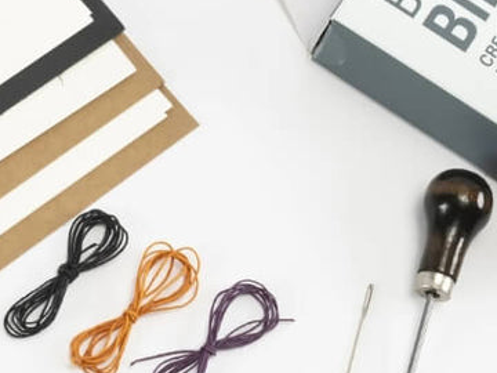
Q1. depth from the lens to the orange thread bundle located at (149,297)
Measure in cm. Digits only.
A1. 75.6

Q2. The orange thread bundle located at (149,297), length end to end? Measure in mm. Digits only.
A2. 57

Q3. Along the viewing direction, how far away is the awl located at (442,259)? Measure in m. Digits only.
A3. 0.757

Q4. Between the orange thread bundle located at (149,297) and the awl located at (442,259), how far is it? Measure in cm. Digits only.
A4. 10.1

